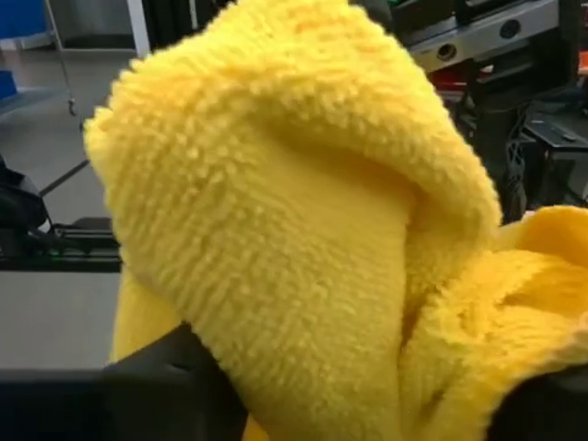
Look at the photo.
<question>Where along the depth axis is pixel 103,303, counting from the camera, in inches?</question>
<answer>67.1 inches</answer>
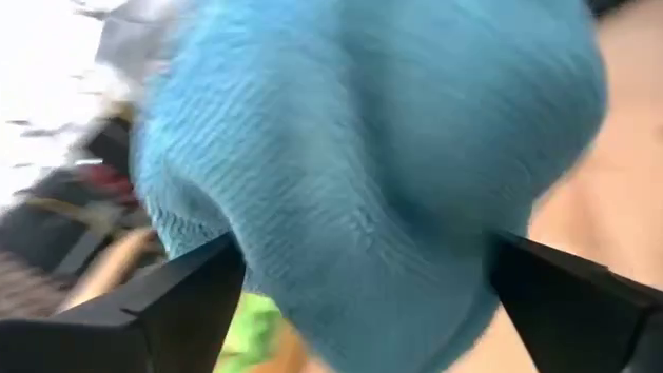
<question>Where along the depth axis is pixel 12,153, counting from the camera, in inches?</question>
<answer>92.7 inches</answer>
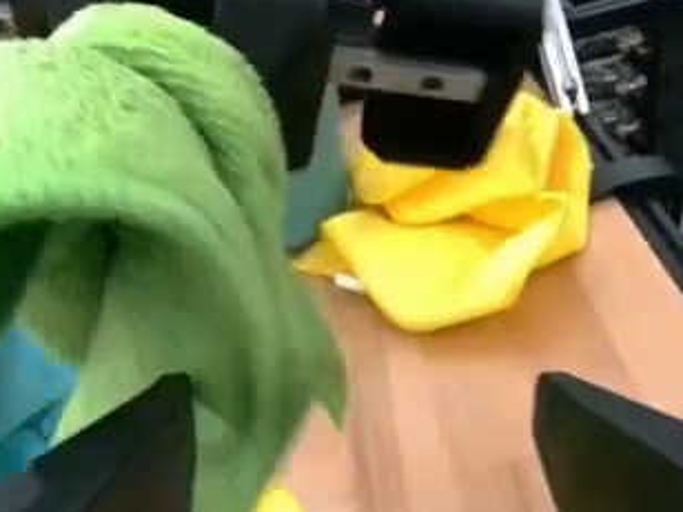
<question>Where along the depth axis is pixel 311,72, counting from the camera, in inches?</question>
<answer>6.9 inches</answer>
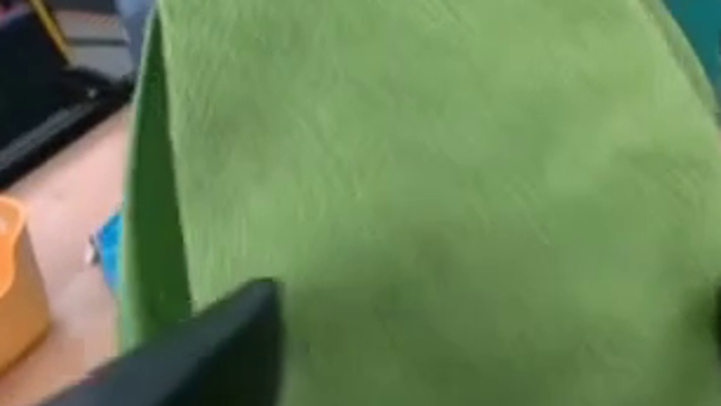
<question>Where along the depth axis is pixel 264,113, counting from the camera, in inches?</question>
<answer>4.7 inches</answer>
